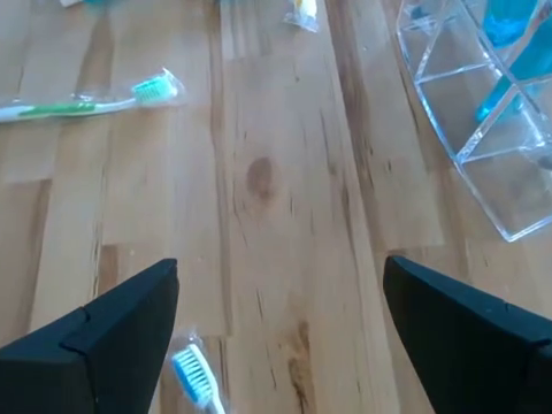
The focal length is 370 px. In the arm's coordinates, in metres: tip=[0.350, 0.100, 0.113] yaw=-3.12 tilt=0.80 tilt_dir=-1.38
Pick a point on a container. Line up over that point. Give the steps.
Container: pixel (521, 127)
Spot straight below the gripper: (306, 321)
Gap right in the image ≈ 0.149 m
Gap up in the image ≈ 0.121 m
Image right, in the arm's axes = (cos(yaw), sin(yaw)) = (cos(-3.12), sin(-3.12)) = (-1.000, -0.022)
Image up, in the arm's axes = (-sin(yaw), cos(yaw)) = (0.022, -1.000)
Move = gap right × image right + gap up × image up = 0.149 × (-1.000, -0.022) + 0.121 × (0.022, -1.000) = (-0.146, -0.124) m
Goal = tip + move = (0.350, 0.100) + (-0.146, -0.124) = (0.204, -0.024) m
Distance to move = √((-0.146)² + (-0.124)²) = 0.192 m
Lined up to begin with (within 0.02 m)? 0.192 ≥ 0.02, so no
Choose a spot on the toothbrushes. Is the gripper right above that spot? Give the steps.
Toothbrushes: pixel (61, 106)
Spot straight below the gripper: (306, 321)
Gap right in the image ≈ -0.182 m
Gap up in the image ≈ 0.164 m
Image right, in the arm's axes = (cos(yaw), sin(yaw)) = (cos(-3.12), sin(-3.12)) = (-1.000, -0.022)
Image up, in the arm's axes = (-sin(yaw), cos(yaw)) = (0.022, -1.000)
Move = gap right × image right + gap up × image up = -0.182 × (-1.000, -0.022) + 0.164 × (0.022, -1.000) = (0.186, -0.160) m
Goal = tip + move = (0.350, 0.100) + (0.186, -0.160) = (0.536, -0.060) m
Distance to move = √(0.186² + (-0.160)²) = 0.245 m
Lined up (within 0.02 m)? 0.245 ≥ 0.02, so no
